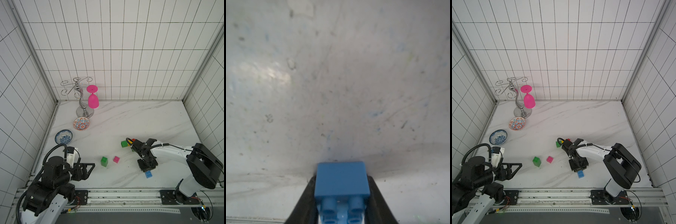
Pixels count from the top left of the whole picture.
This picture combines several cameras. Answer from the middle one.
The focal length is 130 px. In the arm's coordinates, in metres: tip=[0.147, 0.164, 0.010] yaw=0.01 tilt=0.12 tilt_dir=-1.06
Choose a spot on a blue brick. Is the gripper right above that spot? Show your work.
Blue brick: at (341, 182)
Going straight down, the gripper lands at: (343, 183)
Error right in the image ≈ -0.002 m
Error up in the image ≈ 0.020 m
Image right, in the arm's axes = (cos(yaw), sin(yaw)) = (cos(0.01), sin(0.01)) = (1.000, 0.010)
Image up, in the arm's axes = (-sin(yaw), cos(yaw)) = (-0.010, 1.000)
Move = error right × image right + error up × image up = -0.002 × (1.000, 0.010) + 0.020 × (-0.010, 1.000) = (-0.002, 0.020) m
New position = tip + move = (0.147, 0.164) + (-0.002, 0.020) = (0.145, 0.184) m
Length of the move = √((-0.002)² + 0.020²) = 0.02010 m
Lined up (within 0.02 m)? 0.02010 ≥ 0.02, so no
